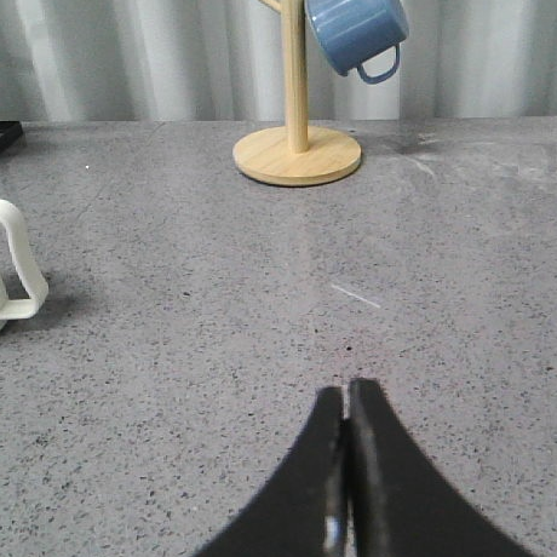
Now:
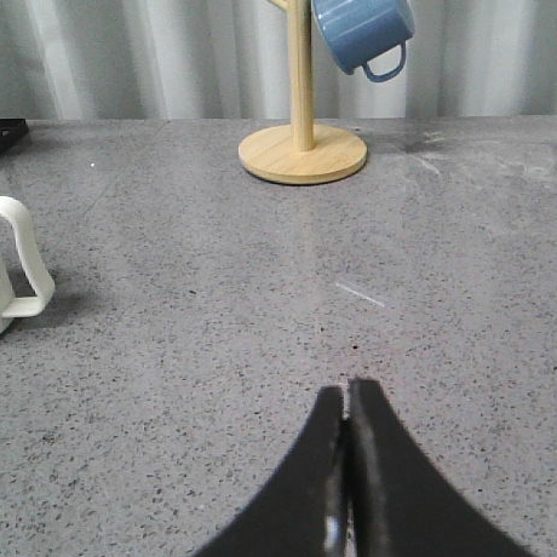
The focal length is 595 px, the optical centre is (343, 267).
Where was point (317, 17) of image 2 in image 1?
[311, 19]
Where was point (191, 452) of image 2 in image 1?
[185, 454]
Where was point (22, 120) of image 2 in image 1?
[16, 122]
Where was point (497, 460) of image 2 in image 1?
[489, 461]
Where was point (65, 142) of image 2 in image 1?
[60, 144]
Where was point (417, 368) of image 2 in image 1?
[410, 369]
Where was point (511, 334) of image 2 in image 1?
[504, 335]
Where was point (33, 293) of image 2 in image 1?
[26, 295]
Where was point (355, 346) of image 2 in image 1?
[349, 348]
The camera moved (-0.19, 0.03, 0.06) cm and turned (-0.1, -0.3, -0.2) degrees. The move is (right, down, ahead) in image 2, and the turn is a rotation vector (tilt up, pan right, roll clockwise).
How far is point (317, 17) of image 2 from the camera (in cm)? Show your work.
Match in image 1: (311, 19)
Lens distortion: small
With the camera's turn undone = (311, 19) rotated by (0.1, 0.3, 0.2) degrees = (315, 18)
Disparity in x = 315 - 317 = -2 px, too small to triangulate
Estimated depth ≈ 49.1 cm
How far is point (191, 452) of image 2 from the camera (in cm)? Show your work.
Match in image 1: (185, 454)
Lens distortion: small
With the camera's turn undone = (185, 454) rotated by (0.1, 0.3, 0.2) degrees = (188, 452)
Disparity in x = 188 - 191 = -3 px, too small to triangulate
Estimated depth ≈ 29.2 cm
